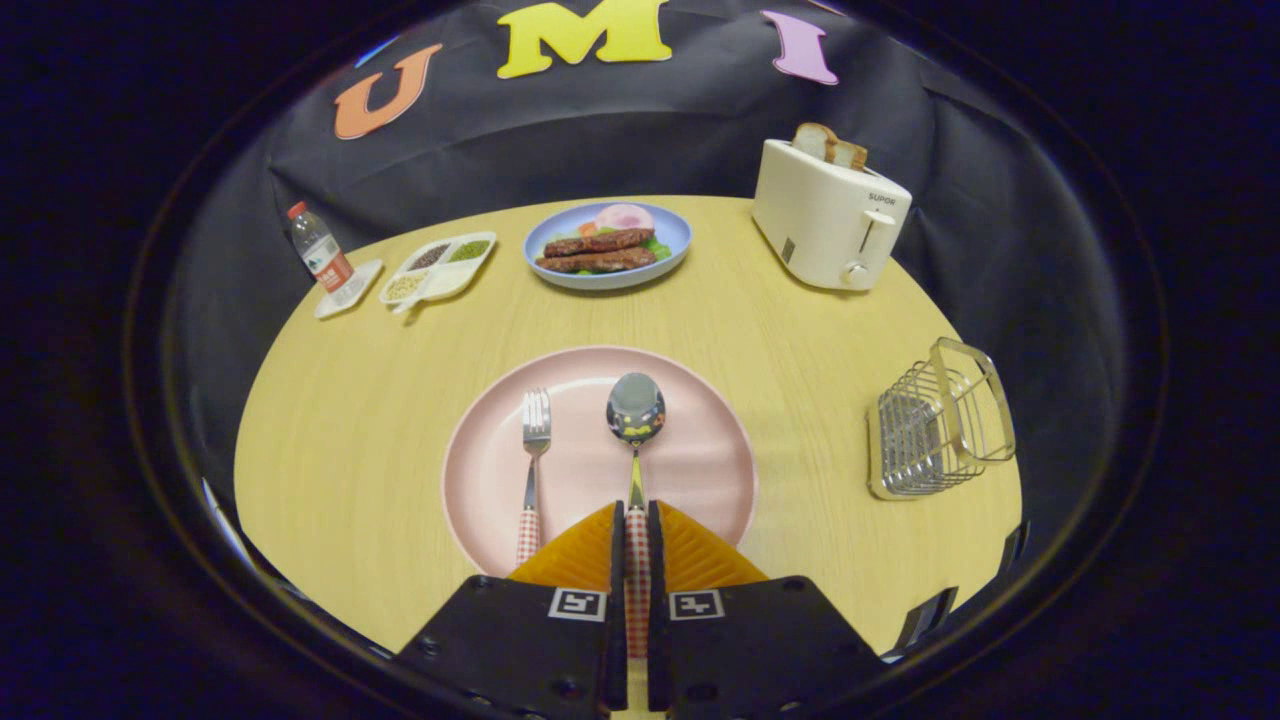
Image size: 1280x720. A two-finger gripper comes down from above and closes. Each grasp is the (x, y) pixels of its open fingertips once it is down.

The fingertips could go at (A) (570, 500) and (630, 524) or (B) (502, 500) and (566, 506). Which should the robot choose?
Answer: B

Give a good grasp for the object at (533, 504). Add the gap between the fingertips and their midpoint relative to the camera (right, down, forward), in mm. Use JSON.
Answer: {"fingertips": [[507, 507], [556, 508]], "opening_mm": 33, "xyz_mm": [-75, 101, 177]}

